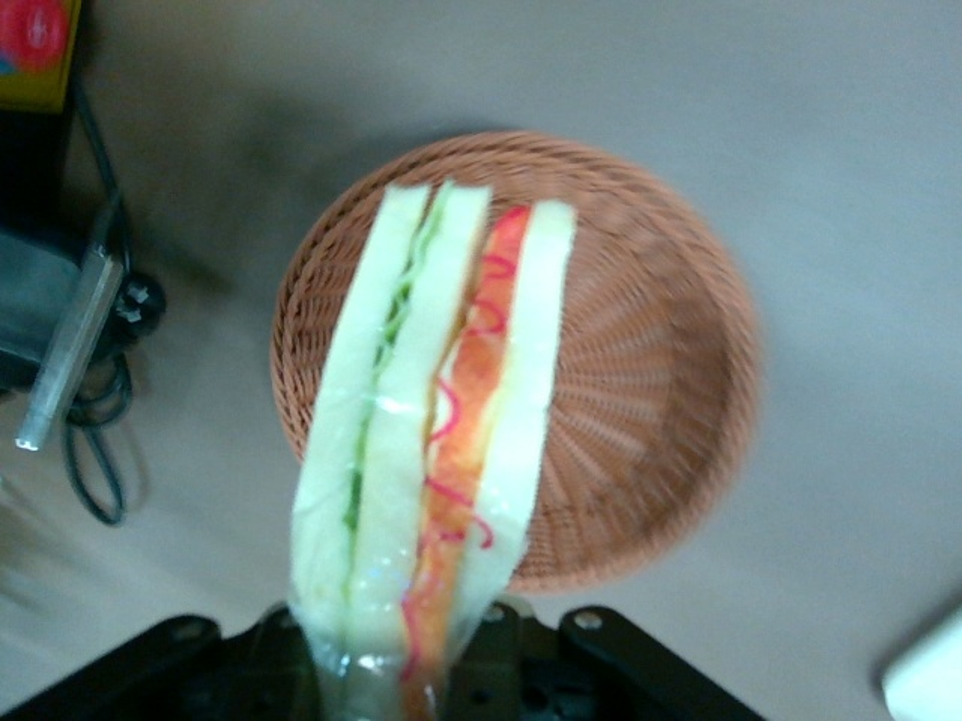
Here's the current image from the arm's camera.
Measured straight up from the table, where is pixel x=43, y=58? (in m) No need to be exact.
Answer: 0.05
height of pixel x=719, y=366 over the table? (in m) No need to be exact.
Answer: 0.05
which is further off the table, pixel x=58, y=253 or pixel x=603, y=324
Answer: pixel x=58, y=253
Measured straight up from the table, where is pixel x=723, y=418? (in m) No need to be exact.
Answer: 0.05
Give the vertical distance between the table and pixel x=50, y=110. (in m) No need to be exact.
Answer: 0.02
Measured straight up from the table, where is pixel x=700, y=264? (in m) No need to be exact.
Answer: 0.06
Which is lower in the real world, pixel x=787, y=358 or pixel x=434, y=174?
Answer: pixel x=787, y=358
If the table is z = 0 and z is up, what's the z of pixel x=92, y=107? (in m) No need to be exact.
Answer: 0.00
